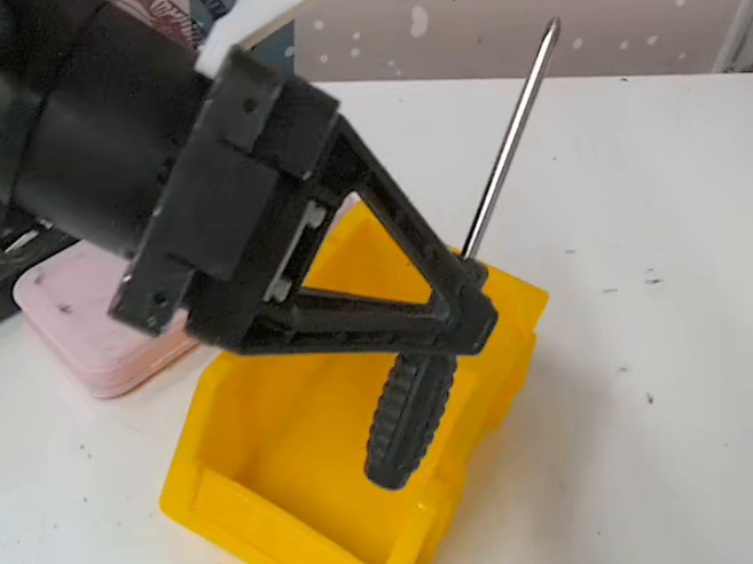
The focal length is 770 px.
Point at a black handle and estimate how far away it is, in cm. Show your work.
Location: (413, 401)
Opposite edges: (385, 487), (427, 355)
Size in the image = √((427 − 385)² + (487 − 355)²) = 139 px
Physical size ≈ 4.3 cm
Distance = focal length × physical size ÷ size in the image = 770 × 4.3 ÷ 139 = 23.8 cm
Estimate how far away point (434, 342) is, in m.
0.236
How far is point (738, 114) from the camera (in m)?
0.696
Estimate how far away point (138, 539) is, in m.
0.381
